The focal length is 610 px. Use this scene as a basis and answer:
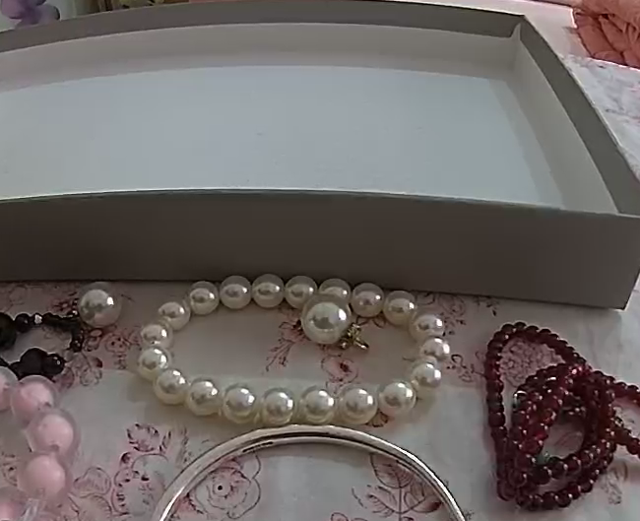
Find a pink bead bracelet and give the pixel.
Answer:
(40, 452)

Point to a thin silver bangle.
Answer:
(316, 432)

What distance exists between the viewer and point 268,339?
6.46 inches

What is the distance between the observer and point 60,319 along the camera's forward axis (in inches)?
6.60

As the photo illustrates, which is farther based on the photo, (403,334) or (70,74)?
(70,74)

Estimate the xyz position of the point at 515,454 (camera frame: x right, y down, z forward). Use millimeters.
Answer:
(44, 42, 126)

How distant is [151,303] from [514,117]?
0.189 metres

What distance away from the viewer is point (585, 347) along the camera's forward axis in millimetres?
161

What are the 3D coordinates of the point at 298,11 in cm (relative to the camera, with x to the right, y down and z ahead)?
(-1.1, -14.3, 32.5)

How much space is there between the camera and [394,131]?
257 millimetres

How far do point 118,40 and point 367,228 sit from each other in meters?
0.251

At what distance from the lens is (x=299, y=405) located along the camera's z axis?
0.142m

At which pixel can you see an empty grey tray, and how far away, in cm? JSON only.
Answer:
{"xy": [218, 255], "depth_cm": 17.2}

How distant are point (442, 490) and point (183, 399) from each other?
0.218ft

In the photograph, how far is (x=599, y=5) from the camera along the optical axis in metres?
1.224

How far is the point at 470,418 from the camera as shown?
14.3 cm

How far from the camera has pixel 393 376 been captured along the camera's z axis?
15.3 cm

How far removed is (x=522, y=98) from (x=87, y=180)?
0.205 meters

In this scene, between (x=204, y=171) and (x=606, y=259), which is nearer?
(x=606, y=259)
